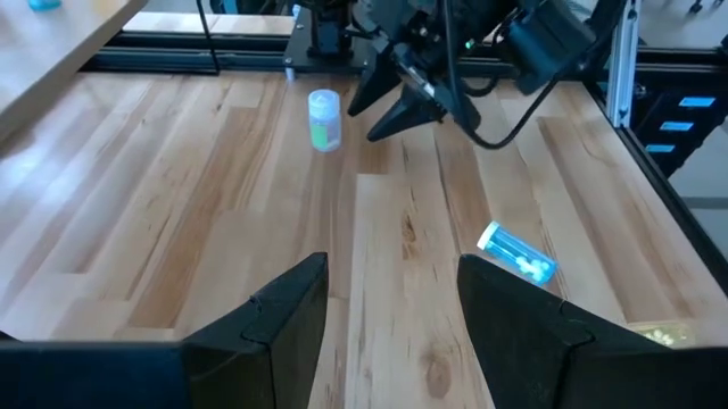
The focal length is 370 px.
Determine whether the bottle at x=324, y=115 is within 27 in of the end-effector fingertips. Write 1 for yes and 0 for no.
1
